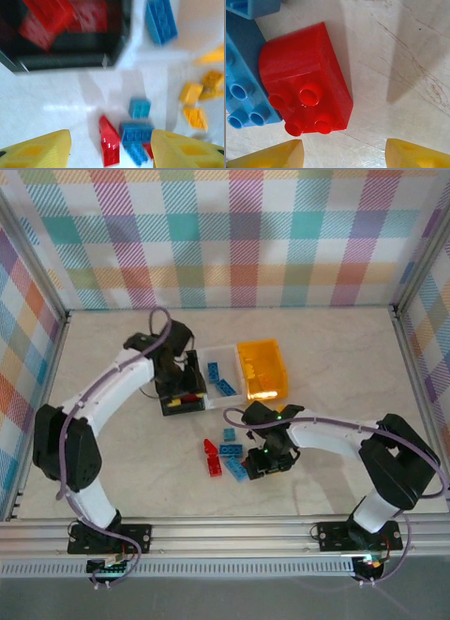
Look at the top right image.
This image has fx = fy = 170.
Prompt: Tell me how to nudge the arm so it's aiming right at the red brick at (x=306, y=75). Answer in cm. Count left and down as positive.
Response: [1.6, -4.3]

